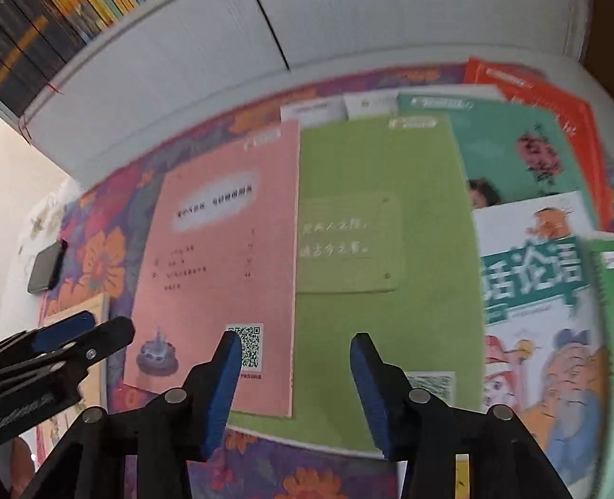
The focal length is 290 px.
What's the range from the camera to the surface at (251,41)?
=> Approx. 327 mm.
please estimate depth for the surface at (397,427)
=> Approx. 69 mm.
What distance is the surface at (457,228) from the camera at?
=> Approx. 169 mm.
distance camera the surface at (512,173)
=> Approx. 179 mm.
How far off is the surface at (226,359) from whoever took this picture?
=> Approx. 98 mm.
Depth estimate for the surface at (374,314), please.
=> Approx. 164 mm.
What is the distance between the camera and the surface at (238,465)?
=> Approx. 156 mm.
